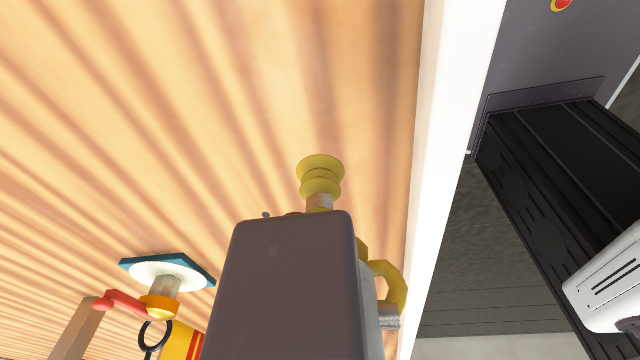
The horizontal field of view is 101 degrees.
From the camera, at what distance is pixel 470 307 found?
2.98 meters

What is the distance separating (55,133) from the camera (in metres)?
0.24

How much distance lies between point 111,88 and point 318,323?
0.25 m

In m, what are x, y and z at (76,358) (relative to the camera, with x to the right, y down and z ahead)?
(-0.450, 0.330, 0.489)

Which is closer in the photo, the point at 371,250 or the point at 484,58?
the point at 484,58

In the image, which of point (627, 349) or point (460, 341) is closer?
point (627, 349)

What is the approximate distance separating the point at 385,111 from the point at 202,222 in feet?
0.88

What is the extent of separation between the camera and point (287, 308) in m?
0.05

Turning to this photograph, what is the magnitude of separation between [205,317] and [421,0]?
0.74m

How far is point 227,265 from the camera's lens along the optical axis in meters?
0.06

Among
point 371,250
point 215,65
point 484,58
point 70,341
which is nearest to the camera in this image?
point 484,58

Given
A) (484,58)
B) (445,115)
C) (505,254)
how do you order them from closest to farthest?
(484,58), (445,115), (505,254)

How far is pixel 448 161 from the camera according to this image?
0.671 ft

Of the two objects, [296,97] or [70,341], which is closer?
[296,97]

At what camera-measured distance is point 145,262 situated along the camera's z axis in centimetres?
40.1

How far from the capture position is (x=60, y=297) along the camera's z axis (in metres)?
0.55

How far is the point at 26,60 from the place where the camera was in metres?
0.19

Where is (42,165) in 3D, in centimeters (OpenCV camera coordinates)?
(-28.5, -1.5, 27.2)

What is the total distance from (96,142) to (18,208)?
191mm

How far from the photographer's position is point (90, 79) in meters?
0.20

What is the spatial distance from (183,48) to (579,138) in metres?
0.94

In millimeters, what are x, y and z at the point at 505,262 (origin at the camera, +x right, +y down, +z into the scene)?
(1520, 676, 2169)

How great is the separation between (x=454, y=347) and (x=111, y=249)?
4755 mm
